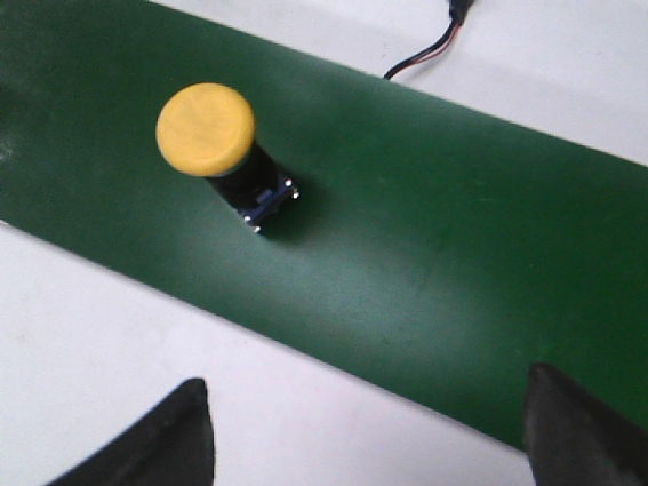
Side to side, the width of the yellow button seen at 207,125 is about 3.3cm.
